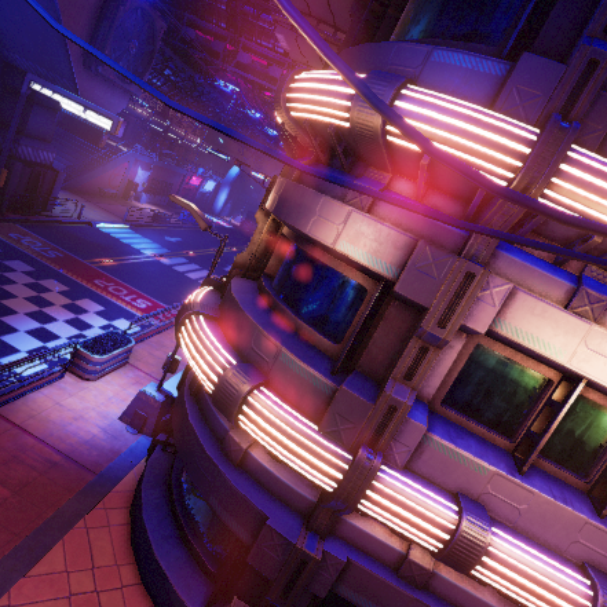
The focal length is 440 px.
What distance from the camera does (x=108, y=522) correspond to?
8934mm

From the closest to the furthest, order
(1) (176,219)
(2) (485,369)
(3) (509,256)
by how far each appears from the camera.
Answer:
(3) (509,256)
(2) (485,369)
(1) (176,219)

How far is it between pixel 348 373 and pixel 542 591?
11.9ft

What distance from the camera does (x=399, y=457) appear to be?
21.0 feet

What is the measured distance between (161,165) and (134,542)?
44.3 m

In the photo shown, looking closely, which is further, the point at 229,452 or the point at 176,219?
the point at 176,219

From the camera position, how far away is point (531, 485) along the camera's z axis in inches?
251

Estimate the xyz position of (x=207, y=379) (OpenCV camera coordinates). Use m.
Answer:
(-1.58, 1.22, 7.14)

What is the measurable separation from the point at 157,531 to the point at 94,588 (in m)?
1.30

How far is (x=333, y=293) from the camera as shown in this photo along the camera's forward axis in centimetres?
724

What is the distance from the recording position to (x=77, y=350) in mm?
12463

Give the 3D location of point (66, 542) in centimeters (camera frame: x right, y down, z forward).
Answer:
(-441, 443, 811)

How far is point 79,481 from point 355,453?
678 cm

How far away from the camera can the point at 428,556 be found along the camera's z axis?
7.03 m

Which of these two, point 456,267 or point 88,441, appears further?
point 88,441

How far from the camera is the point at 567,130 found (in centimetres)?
506

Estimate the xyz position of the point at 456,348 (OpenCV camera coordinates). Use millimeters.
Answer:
(2213, 648, 6584)

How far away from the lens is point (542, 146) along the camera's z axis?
16.6ft

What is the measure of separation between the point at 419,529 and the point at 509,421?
7.13 ft

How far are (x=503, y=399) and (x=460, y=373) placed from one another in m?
0.73

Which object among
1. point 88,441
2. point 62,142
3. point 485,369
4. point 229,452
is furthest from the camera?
point 62,142

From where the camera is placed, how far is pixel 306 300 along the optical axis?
7.59m

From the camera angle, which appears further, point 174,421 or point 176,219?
point 176,219
